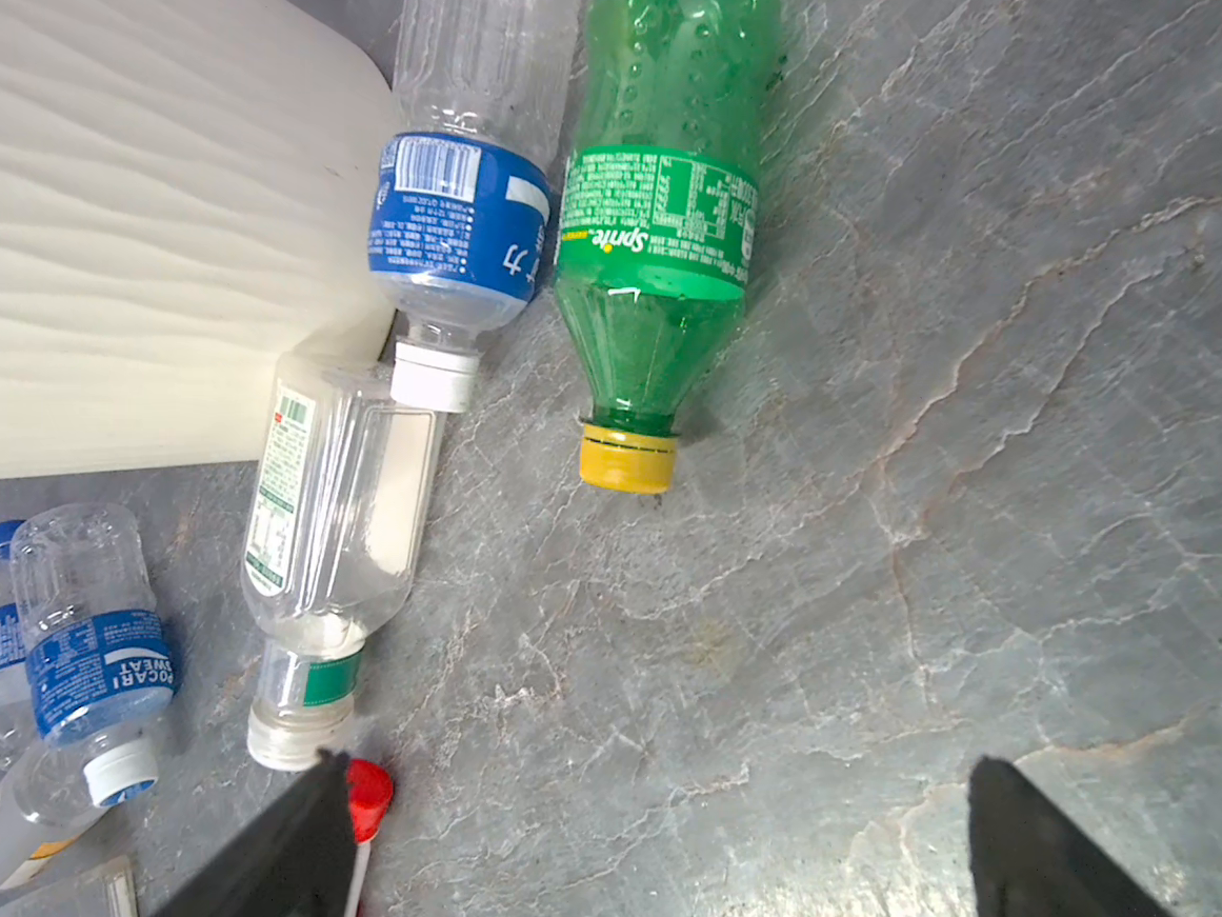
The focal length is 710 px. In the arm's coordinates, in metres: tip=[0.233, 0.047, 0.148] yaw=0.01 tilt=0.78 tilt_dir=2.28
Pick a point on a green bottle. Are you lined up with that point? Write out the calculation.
Green bottle: at (685, 5)
Spot straight below the gripper: (902, 618)
Error right in the image ≈ -0.041 m
Error up in the image ≈ 0.165 m
Image right, in the arm's axes = (cos(yaw), sin(yaw)) = (cos(0.01), sin(0.01)) = (1.000, 0.010)
Image up, in the arm's axes = (-sin(yaw), cos(yaw)) = (-0.010, 1.000)
Move = error right × image right + error up × image up = -0.041 × (1.000, 0.010) + 0.165 × (-0.010, 1.000) = (-0.043, 0.165) m
Goal = tip + move = (0.233, 0.047) + (-0.043, 0.165) = (0.190, 0.212) m
Distance to move = √((-0.043)² + 0.165²) = 0.171 m
Lined up (within 0.02 m)? 0.171 ≥ 0.02, so no
